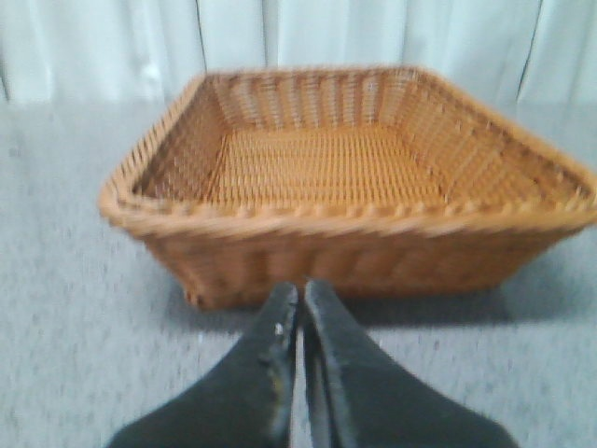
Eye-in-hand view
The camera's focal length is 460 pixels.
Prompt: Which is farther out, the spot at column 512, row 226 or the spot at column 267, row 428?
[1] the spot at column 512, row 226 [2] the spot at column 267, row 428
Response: 1

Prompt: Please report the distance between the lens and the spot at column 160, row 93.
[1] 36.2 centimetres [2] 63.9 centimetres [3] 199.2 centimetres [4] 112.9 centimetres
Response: 2

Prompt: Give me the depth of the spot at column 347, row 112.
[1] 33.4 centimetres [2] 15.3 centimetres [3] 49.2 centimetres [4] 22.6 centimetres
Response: 3

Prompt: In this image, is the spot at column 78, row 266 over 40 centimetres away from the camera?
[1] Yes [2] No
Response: 2

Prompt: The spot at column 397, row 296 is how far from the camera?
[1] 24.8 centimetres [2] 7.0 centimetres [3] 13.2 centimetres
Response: 1

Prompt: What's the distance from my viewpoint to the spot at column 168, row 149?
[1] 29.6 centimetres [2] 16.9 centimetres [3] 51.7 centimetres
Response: 1

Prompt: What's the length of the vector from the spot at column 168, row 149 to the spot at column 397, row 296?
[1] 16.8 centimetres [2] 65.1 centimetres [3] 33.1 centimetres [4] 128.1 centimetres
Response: 1

